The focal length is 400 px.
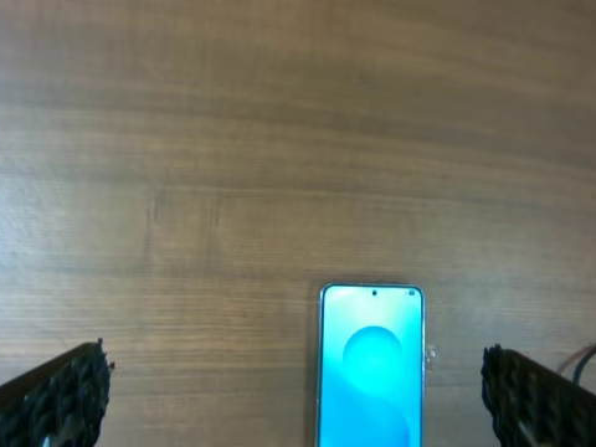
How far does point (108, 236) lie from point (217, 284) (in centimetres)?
6.8

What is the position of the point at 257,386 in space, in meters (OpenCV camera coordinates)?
(-0.024, 0.098, 0.241)

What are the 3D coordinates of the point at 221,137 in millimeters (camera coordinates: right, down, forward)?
(-48, -54, 254)

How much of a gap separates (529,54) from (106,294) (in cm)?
35.5

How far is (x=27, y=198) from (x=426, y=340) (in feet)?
0.847

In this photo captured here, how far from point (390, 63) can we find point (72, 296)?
0.255 m

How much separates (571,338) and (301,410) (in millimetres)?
211

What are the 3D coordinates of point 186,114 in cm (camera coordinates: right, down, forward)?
(-6.9, -6.7, 25.1)

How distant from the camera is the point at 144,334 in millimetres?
230

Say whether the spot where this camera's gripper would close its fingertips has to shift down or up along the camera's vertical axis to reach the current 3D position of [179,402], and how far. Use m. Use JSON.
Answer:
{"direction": "down", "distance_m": 0.069}

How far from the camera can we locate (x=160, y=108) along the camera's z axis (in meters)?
0.248

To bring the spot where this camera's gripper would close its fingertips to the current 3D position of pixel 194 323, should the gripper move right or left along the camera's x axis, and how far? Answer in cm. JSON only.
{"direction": "left", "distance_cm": 6.1}

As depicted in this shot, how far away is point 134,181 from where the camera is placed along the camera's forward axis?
239mm

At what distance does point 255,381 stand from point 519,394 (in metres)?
0.183

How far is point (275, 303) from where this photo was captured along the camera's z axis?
24.9cm

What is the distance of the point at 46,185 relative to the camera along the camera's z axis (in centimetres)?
22.8

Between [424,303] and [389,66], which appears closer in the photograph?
[424,303]

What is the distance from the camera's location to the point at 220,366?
0.779ft

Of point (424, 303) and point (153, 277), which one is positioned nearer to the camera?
point (153, 277)

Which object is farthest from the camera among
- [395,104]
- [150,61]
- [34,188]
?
[395,104]

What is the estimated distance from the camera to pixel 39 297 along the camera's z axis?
220 mm

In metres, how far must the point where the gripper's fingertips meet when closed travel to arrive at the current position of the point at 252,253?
0.158

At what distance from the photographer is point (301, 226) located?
0.259 metres

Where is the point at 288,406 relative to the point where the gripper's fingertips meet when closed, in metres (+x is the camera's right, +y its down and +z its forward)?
(-0.006, 0.077, 0.148)

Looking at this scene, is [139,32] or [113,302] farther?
[139,32]

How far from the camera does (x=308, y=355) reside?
0.250 m

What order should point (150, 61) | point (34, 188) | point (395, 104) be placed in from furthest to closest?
point (395, 104), point (150, 61), point (34, 188)
